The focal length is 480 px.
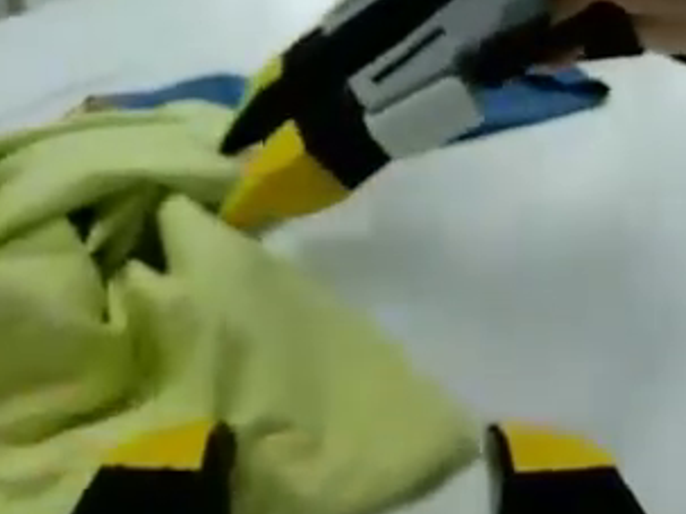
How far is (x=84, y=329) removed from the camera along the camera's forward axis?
12.0 cm

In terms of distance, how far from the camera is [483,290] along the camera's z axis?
16.9cm

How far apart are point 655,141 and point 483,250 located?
193 millimetres

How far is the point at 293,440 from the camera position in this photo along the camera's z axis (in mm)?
120

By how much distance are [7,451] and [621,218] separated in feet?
0.871

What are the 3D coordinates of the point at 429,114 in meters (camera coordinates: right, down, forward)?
(0.024, -0.039, 0.127)

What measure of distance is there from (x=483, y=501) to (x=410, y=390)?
40 millimetres

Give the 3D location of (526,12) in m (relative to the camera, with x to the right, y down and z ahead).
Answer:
(0.049, -0.065, 0.110)

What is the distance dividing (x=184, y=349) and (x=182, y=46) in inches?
14.52

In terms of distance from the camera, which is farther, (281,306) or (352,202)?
(352,202)

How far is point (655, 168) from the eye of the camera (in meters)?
0.242

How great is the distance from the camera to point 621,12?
0.128m

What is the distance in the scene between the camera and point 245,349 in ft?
0.420

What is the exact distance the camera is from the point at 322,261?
0.180 metres

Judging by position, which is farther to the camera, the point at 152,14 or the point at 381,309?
the point at 152,14

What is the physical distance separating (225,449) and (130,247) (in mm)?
79

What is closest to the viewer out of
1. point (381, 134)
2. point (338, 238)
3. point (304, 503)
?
point (304, 503)

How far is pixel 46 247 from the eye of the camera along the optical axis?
0.127 m

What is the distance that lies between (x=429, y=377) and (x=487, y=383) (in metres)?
0.018

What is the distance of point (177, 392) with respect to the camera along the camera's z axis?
0.416 ft

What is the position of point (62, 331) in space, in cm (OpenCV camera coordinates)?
(-7.7, 2.2, 11.6)

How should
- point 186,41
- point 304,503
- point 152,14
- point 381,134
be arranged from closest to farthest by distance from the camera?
point 304,503 → point 381,134 → point 186,41 → point 152,14

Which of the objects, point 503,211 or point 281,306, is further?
point 503,211
